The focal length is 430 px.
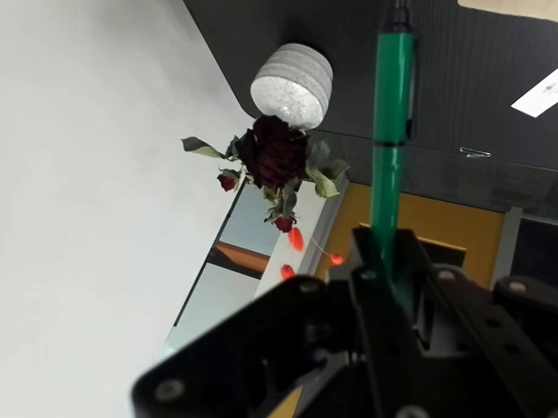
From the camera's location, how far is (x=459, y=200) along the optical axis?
2134 millimetres

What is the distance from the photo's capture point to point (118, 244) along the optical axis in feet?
1.90

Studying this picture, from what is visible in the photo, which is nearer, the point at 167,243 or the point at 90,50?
the point at 90,50

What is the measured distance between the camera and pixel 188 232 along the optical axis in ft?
2.34

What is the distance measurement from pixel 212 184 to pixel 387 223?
604mm

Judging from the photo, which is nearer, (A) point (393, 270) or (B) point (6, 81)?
(A) point (393, 270)

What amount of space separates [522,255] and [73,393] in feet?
7.17

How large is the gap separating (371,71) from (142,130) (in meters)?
0.31

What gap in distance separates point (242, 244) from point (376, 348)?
106.40 inches

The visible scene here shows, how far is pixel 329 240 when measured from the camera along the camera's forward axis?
2.30m

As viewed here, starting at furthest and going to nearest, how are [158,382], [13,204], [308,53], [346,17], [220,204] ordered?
[220,204], [13,204], [308,53], [346,17], [158,382]

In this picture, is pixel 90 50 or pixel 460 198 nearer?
pixel 90 50

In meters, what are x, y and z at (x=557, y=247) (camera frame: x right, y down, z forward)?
(1.425, 0.199, 2.108)

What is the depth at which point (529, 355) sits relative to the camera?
0.08 metres

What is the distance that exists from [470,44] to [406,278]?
0.881 feet

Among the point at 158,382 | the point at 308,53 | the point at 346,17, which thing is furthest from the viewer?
the point at 308,53

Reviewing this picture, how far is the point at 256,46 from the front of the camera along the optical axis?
43.2 centimetres

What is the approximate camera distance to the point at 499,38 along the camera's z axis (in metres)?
0.32

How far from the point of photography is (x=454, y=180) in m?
1.97

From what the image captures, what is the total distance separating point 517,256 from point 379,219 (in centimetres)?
233.9

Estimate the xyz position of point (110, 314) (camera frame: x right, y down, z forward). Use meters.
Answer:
(-0.232, 0.147, 0.604)

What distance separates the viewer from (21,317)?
47.9 centimetres

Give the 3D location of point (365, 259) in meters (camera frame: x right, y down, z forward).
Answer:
(0.029, 0.017, 0.140)
